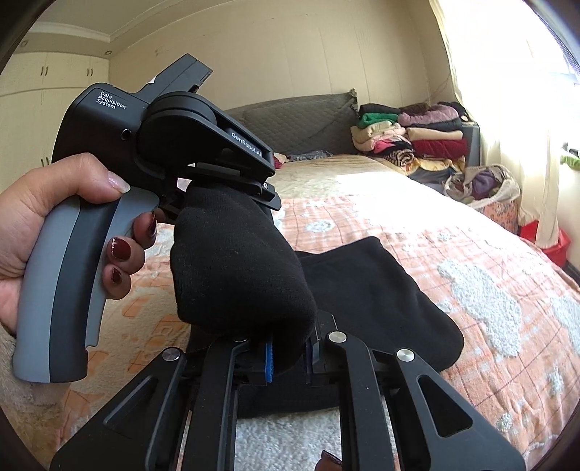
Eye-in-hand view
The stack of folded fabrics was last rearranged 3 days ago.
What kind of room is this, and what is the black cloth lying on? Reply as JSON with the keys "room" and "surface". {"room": "bedroom", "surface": "bed with a patterned cover"}
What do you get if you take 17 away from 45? Taking 17 away from 45 leaves 28.
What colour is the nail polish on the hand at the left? The nail polish is dark red.
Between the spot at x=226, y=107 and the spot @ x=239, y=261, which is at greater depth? The spot at x=226, y=107.
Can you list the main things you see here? I can see a hand holding a gripper device, black cloth, a bed with a patterned cover, a stack of folded fabrics, pale cupboards and a light curtain.
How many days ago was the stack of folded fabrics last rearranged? It was last rearranged 3 days ago.
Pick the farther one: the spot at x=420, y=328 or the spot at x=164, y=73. My answer is the spot at x=420, y=328.
